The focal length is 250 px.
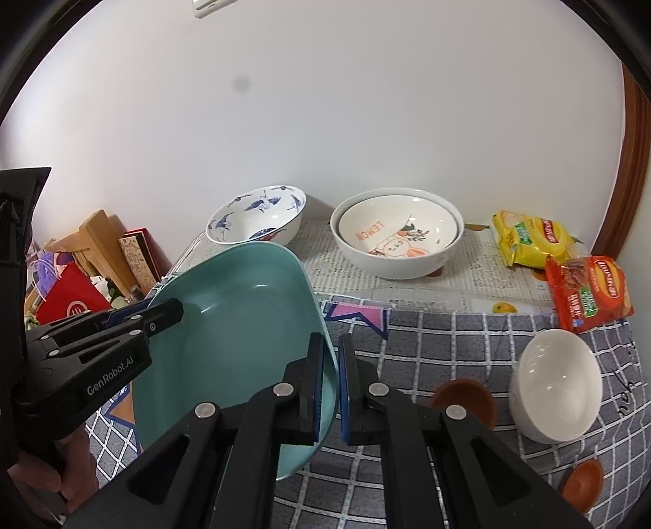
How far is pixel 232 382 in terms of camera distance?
13.8 cm

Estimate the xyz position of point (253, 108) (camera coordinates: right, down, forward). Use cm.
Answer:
(-14.1, -30.8, 36.8)

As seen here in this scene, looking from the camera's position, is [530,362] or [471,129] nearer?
[530,362]

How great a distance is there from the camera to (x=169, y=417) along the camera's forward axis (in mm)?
121

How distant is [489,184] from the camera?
1.213ft

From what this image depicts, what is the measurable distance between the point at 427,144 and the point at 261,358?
0.40 metres

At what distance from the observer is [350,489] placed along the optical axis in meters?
0.17

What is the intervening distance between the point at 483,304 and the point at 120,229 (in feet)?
3.45

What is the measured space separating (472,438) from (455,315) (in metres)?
0.26

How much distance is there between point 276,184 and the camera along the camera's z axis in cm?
47.1

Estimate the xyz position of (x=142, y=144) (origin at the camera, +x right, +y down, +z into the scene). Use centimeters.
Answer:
(-47.8, -33.8, 43.6)

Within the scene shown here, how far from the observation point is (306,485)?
0.18 meters

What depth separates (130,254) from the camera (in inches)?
25.84

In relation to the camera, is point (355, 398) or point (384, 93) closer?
point (355, 398)

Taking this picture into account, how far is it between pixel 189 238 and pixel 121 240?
1.056 feet

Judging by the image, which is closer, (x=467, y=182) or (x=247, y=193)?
(x=467, y=182)

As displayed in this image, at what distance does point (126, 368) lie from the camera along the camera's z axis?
0.248 feet

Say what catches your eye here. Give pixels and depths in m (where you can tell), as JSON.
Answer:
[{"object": "plain white bowl", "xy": [555, 385]}, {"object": "lemon-print bowl", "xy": [396, 232], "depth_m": 0.411}]
